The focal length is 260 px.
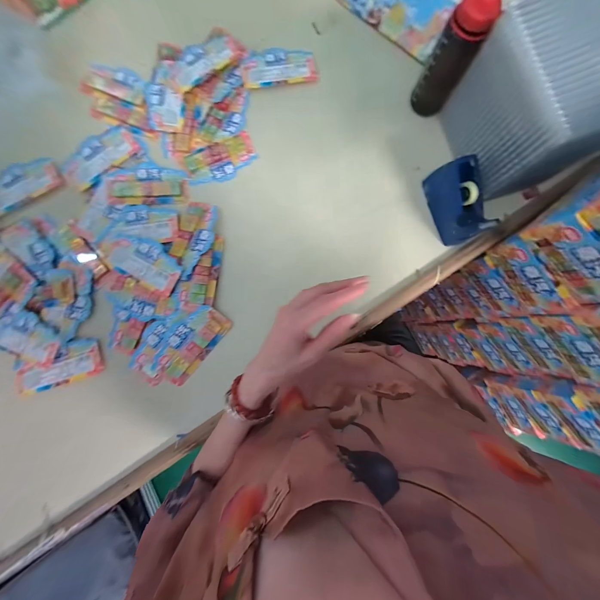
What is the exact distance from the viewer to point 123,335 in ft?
1.54

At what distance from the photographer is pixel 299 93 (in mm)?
521

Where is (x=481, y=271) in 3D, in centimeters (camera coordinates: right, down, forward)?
(38.6, -6.1, 54.8)

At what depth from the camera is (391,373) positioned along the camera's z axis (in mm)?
331

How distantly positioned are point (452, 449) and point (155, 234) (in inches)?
21.11

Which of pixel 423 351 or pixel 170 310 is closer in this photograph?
pixel 170 310

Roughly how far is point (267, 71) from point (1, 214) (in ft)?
1.81

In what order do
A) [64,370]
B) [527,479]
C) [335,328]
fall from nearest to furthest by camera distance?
[527,479], [335,328], [64,370]

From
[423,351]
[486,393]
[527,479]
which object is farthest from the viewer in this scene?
[423,351]

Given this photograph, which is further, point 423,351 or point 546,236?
point 423,351

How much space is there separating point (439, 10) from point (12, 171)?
2.780 ft

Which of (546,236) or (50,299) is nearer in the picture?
(546,236)

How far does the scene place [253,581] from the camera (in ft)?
0.50

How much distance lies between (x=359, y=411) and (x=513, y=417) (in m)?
0.74

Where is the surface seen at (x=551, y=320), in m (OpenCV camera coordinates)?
(0.464, 0.038, 0.475)

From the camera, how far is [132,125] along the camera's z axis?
1.632ft

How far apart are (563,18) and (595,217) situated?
286 millimetres

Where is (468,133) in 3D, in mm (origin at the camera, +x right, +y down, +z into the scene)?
(306, -301, 466)

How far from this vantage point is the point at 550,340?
0.50 meters

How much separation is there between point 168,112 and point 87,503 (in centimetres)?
71.6

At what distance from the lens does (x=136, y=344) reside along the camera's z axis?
466 millimetres

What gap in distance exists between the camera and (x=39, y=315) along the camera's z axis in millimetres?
467

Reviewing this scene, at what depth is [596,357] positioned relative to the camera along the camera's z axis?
0.44 meters
